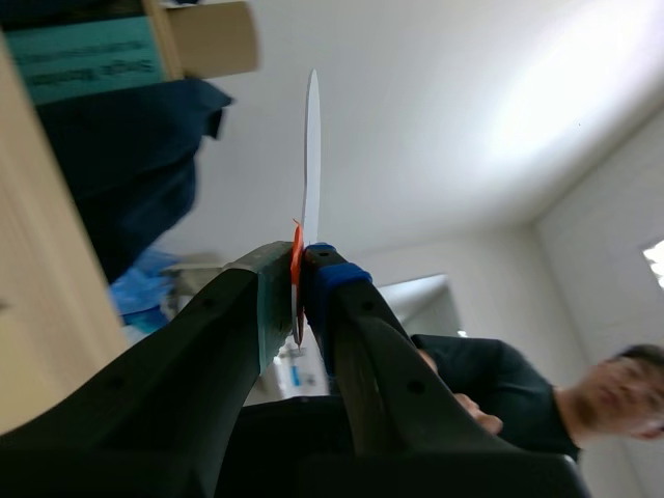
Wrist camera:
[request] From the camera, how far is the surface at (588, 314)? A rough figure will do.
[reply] 7 feet
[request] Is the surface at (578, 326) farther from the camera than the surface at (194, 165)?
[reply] Yes
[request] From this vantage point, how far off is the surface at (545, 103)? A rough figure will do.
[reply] 5 feet
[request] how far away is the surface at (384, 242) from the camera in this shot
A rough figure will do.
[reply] 8 feet
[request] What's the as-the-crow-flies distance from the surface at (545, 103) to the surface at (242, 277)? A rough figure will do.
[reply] 5 feet
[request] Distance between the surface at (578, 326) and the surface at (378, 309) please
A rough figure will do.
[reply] 9 feet
